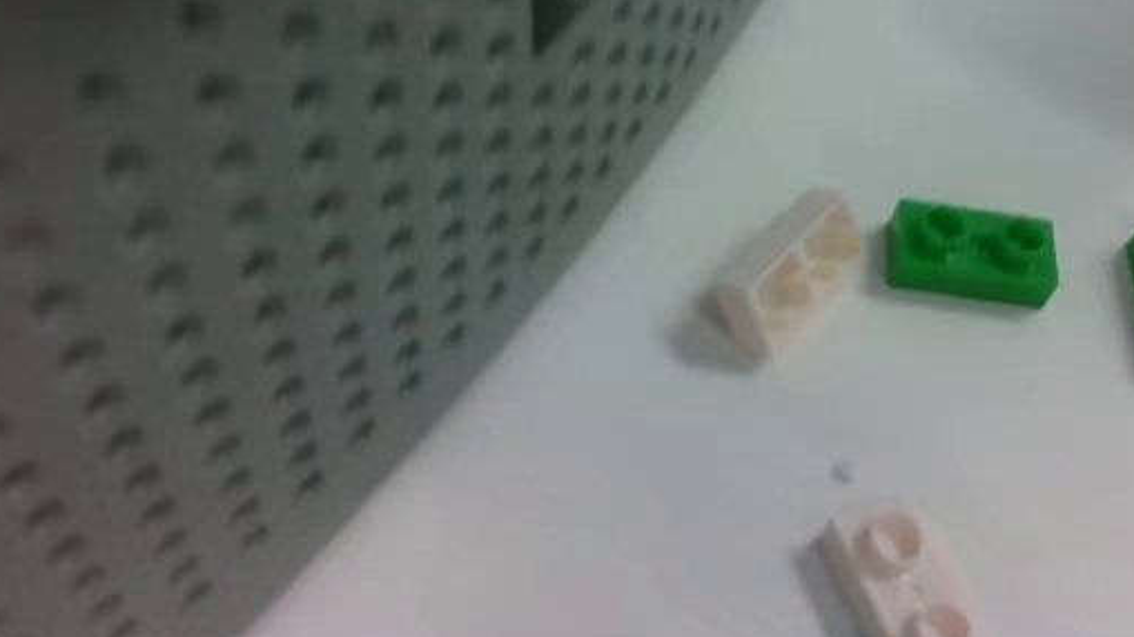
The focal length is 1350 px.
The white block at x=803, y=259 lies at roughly 258 millimeters from the camera.
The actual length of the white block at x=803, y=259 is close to 33 millimeters.
